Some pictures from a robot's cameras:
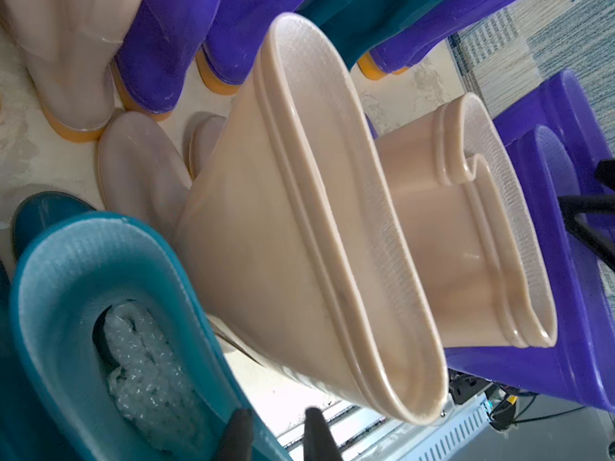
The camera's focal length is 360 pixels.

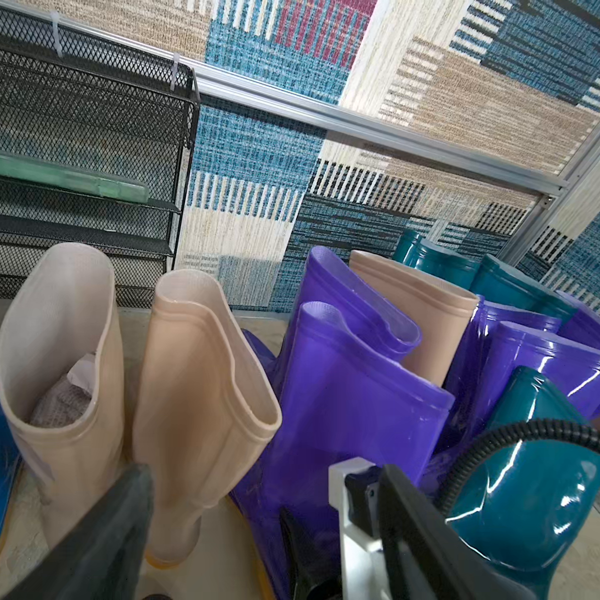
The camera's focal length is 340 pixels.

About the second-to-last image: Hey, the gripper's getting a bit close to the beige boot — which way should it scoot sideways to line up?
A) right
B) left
A)
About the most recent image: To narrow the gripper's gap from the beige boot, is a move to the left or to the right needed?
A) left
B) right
A)
